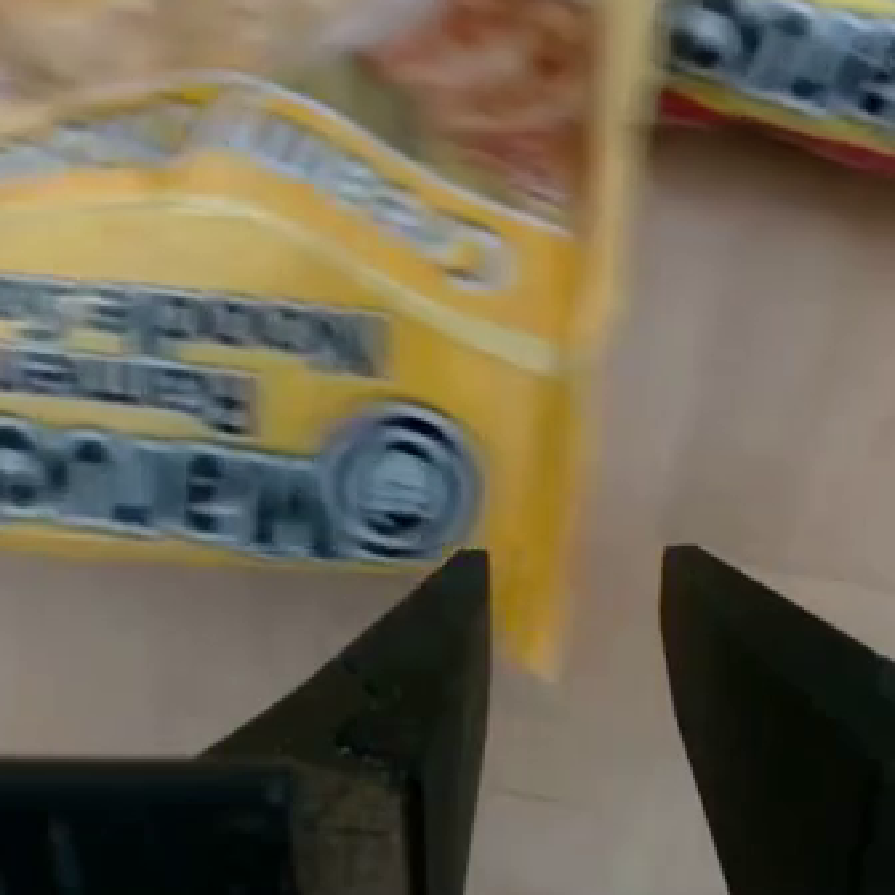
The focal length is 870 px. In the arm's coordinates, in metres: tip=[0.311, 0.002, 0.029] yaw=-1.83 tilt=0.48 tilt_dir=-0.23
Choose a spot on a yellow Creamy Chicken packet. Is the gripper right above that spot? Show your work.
Yellow Creamy Chicken packet: pixel (209, 187)
Going straight down, the gripper lands at: (561, 579)
Offset right in the image ≈ -0.048 m
Offset up in the image ≈ 0.051 m
Image right, in the arm's axes = (cos(yaw), sin(yaw)) = (cos(-1.83), sin(-1.83)) = (-0.256, -0.967)
Image up, in the arm's axes = (-sin(yaw), cos(yaw)) = (0.967, -0.256)
Move = offset right × image right + offset up × image up = -0.048 × (-0.256, -0.967) + 0.051 × (0.967, -0.256) = (0.062, 0.033) m
Goal = tip + move = (0.311, 0.002) + (0.062, 0.033) = (0.373, 0.035) m
Distance to move = √(0.062² + 0.033²) = 0.070 m
Lined up (within 0.02 m)? 0.070 ≥ 0.02, so no
